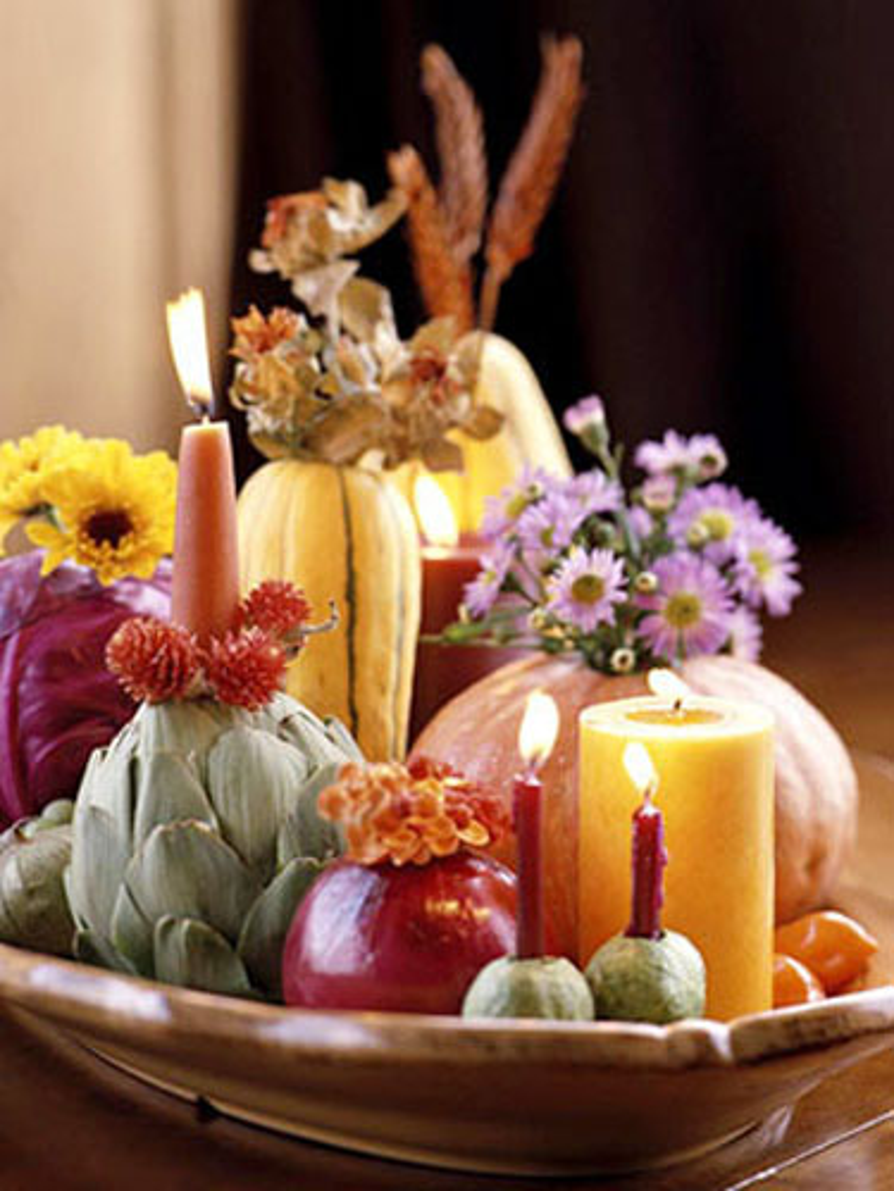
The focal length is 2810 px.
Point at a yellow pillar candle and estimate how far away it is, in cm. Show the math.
Location: (694, 834)
Edge pixels: (652, 699), (733, 1015)
Size in pixels = sqrt((733 - 652)^2 + (1015 - 699)^2) = 326 px
Physical size: about 12.1 cm
Distance = focal length * physical size / size in pixels = 2810 * 12.1 / 326 = 104.3 cm
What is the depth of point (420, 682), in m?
1.41
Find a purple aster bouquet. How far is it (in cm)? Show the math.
Location: (628, 558)
Edge pixels: (482, 565), (795, 551)
Size in pixels = sqrt((795 - 482)^2 + (565 - 551)^2) = 313 px
Physical size: about 14.1 cm
Distance = focal length * physical size / size in pixels = 2810 * 14.1 / 313 = 126.6 cm
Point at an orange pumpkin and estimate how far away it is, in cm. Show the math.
Location: (575, 689)
Edge pixels: (427, 727), (852, 803)
Size in pixels = sqrt((852 - 427)^2 + (803 - 727)^2) = 432 px
Physical size: about 18.9 cm
Distance = focal length * physical size / size in pixels = 2810 * 18.9 / 432 = 122.9 cm
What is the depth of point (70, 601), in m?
1.25
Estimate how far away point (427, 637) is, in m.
1.36
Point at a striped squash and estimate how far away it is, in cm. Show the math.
Location: (349, 572)
Edge pixels: (301, 460), (396, 756)
Size in pixels = sqrt((396 - 301)^2 + (756 - 460)^2) = 311 px
Physical size: about 15.0 cm
Distance = focal length * physical size / size in pixels = 2810 * 15.0 / 311 = 135.5 cm
